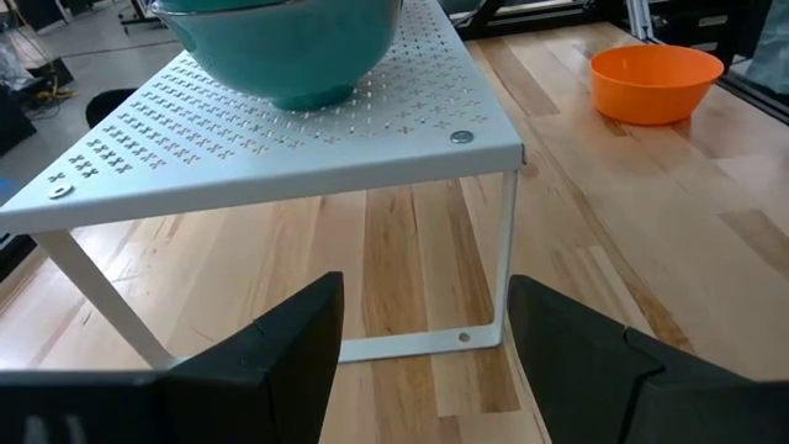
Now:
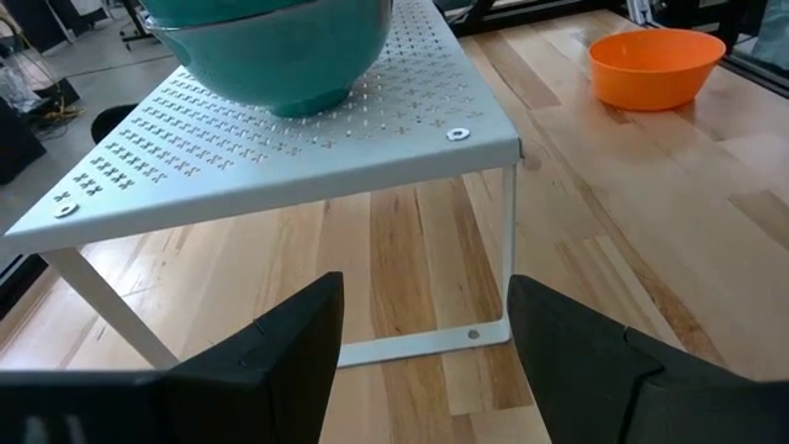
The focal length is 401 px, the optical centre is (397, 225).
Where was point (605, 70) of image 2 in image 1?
[605, 83]
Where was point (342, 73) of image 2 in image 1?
[348, 69]
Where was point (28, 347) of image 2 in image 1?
[9, 329]
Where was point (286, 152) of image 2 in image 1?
[288, 145]
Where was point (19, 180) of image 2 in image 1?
[6, 159]
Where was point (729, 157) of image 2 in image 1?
[722, 175]
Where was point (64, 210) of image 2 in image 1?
[59, 191]
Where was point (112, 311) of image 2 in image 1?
[101, 297]
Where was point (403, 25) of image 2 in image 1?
[409, 25]
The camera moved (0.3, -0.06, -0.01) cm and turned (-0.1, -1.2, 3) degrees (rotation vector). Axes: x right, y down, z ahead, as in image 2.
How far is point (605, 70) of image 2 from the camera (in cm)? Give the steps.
In image 1: (605, 83)
Lens distortion: small
Without the rotation = (605, 83) rotated by (0.1, 1.2, -3) degrees = (608, 70)
Parallax in x = 608 - 605 = 3 px, too small to triangulate
Depth ≈ 39.7 cm
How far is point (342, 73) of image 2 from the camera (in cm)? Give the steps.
In image 1: (348, 69)
Lens distortion: small
Without the rotation = (348, 69) rotated by (0.1, 1.2, -3) degrees = (348, 71)
Parallax in x = 348 - 342 = 6 px, too small to triangulate
Depth ≈ 17.5 cm
